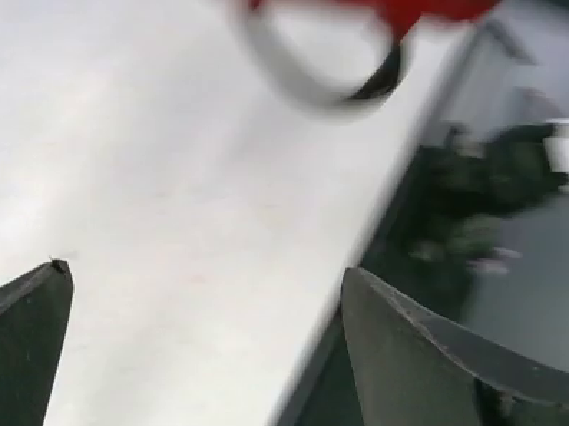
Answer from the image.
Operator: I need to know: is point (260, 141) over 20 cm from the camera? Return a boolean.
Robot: true
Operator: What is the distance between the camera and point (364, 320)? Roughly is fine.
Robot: 13 cm
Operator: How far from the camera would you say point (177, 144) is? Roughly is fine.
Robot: 48 cm
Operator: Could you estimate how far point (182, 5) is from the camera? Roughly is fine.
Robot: 52 cm
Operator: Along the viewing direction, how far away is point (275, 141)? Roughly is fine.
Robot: 55 cm
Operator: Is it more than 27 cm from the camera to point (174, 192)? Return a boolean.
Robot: true
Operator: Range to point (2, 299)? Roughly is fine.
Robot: 11 cm
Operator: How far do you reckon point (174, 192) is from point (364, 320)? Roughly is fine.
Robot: 36 cm
